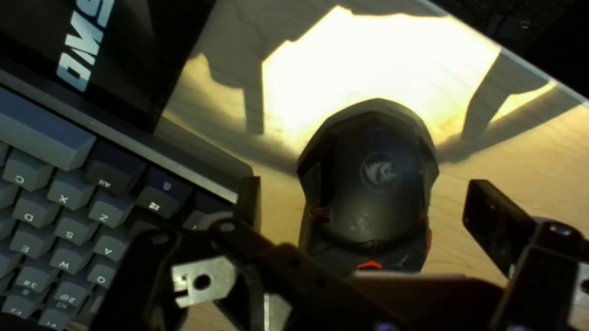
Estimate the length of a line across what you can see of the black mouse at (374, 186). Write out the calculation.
Actual span ≈ 5.9 cm
Opposite edges: (303, 188), (431, 186)
Span in pixels = √((431 - 303)² + (188 - 186)²) = 128 px
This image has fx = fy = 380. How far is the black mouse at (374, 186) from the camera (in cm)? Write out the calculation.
Depth = focal length · actual span / span in pixels = 380 · 5.9 / 128 = 17.5 cm
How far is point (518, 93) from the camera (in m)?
0.178
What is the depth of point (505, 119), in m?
0.186
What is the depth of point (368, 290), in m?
0.086
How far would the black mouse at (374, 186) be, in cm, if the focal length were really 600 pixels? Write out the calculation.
Depth = focal length · actual span / span in pixels = 600 · 5.9 / 128 = 27.7 cm
